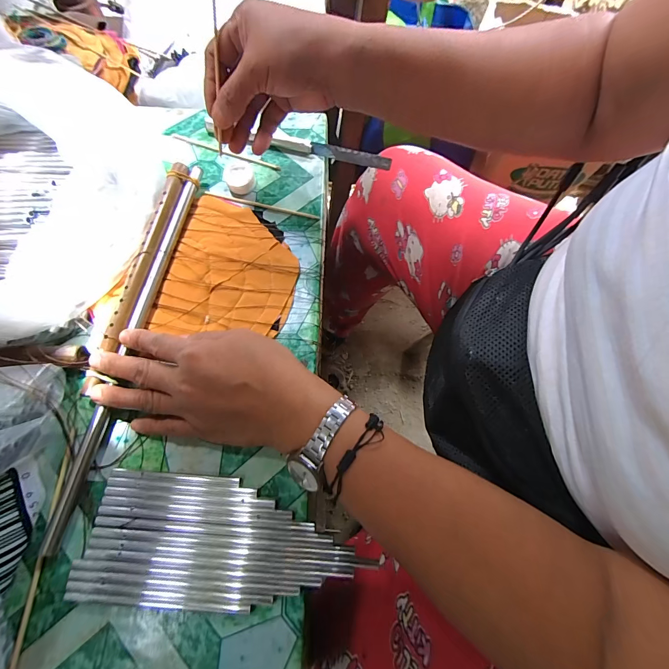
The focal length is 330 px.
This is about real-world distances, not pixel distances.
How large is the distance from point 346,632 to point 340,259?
489 millimetres

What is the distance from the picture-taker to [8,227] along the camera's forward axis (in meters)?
0.285

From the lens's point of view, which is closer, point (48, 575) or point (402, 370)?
point (48, 575)

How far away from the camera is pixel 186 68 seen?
429 mm

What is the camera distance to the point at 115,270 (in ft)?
0.990

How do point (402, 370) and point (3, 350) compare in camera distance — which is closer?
point (3, 350)

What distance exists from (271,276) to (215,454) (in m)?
0.159

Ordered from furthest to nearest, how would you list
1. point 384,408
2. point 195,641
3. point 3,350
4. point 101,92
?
1. point 384,408
2. point 101,92
3. point 3,350
4. point 195,641

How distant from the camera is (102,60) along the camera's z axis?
0.423 m

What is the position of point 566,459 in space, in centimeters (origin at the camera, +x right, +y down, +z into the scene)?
(16.7, 9.0, 23.8)

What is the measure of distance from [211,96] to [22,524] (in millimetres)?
355

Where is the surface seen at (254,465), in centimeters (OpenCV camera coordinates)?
(-6.2, 10.2, 25.6)

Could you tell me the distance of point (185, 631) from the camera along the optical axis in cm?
22.2

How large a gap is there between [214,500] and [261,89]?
31.4 cm

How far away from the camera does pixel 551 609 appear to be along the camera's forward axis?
0.549 ft

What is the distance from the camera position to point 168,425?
0.824 ft

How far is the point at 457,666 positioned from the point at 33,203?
0.515 metres

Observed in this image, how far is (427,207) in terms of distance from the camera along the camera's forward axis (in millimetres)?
413

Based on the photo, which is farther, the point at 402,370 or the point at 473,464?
the point at 402,370

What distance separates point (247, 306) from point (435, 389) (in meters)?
0.211

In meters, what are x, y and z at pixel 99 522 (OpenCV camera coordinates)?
(-0.170, 0.136, 0.239)

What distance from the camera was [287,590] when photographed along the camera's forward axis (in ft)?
0.737

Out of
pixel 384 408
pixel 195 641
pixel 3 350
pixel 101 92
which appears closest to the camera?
pixel 195 641
